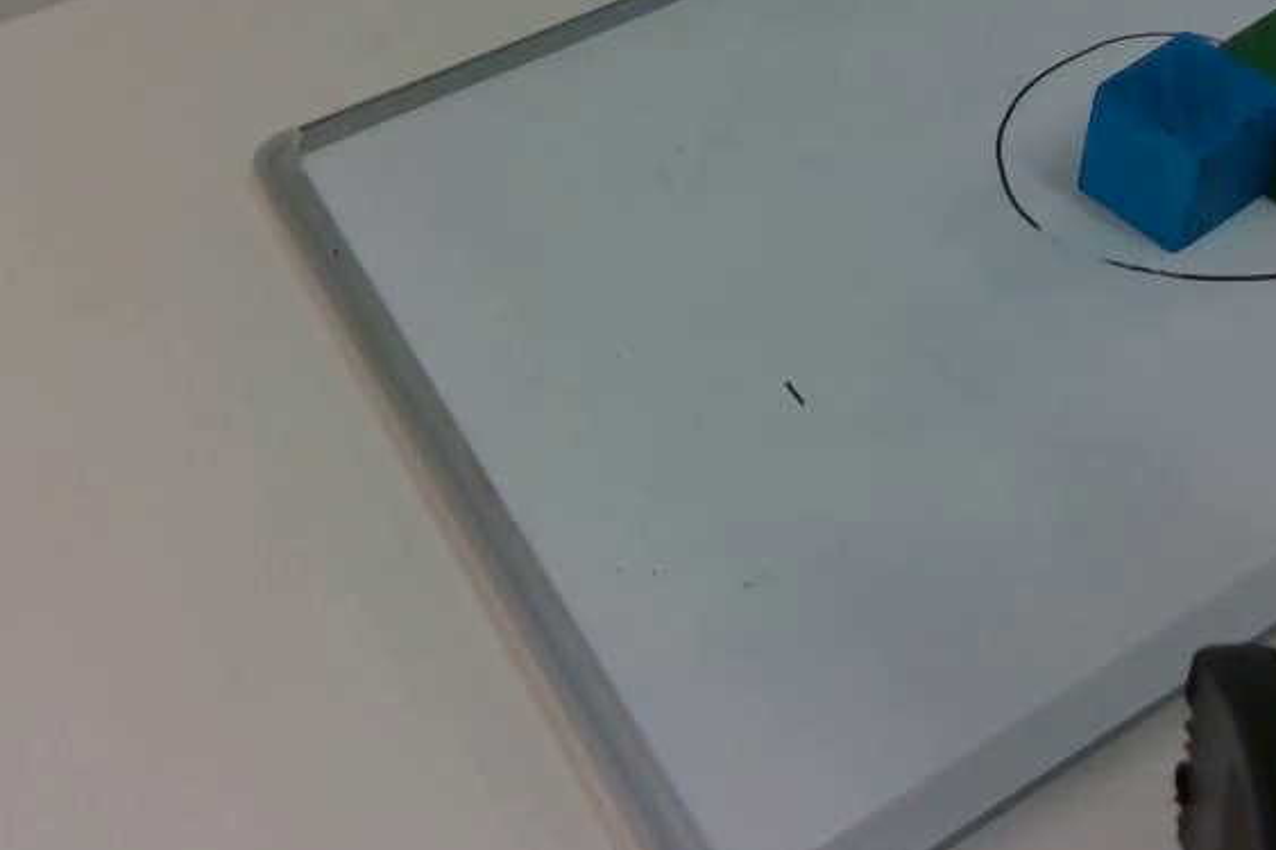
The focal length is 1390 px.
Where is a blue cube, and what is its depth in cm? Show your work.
Position in the image: (1186, 125)
Endpoints: (1131, 222), (1231, 57)
Span in pixels = √((1231 − 1131)² + (222 − 57)²) = 193 px
Actual span ≈ 6.7 cm
Distance = focal length × actual span / span in pixels = 1390 × 6.7 / 193 = 48.3 cm
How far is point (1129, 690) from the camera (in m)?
0.409
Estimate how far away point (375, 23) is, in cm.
64.8
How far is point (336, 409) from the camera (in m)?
0.498
